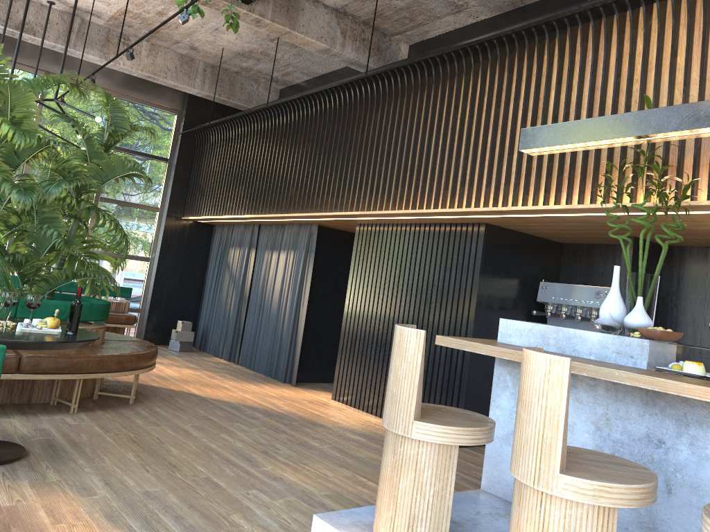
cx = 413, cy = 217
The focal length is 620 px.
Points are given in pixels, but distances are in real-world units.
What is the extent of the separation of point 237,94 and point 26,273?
5.13 metres

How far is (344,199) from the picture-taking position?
6.59 m

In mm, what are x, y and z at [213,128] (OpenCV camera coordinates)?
(-3126, -1377, 9590)

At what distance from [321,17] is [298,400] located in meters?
4.29

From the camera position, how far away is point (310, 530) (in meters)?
3.19

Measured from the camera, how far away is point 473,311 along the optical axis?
5.62 meters

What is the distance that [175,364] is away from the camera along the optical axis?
799 centimetres

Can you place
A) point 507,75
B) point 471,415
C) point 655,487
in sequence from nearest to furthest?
point 655,487, point 471,415, point 507,75

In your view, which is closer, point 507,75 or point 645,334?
point 645,334

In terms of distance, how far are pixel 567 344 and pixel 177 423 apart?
130 inches

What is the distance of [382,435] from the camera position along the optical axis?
5.54m

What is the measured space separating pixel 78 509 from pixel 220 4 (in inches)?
193

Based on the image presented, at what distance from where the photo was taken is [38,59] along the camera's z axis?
7931 millimetres

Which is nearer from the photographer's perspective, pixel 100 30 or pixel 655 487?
pixel 655 487

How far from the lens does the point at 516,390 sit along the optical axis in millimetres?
3744

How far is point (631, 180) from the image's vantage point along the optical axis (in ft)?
13.4

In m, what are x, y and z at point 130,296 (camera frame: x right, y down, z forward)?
(-4.36, 1.23, 9.49)

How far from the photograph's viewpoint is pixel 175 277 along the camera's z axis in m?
9.89

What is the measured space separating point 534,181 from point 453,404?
221 centimetres

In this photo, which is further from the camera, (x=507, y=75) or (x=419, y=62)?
(x=419, y=62)

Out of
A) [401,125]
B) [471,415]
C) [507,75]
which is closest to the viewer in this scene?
[471,415]

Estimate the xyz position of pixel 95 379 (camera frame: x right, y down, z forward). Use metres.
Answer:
(-2.93, 1.50, 5.68)

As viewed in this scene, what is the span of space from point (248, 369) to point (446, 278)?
12.6 ft
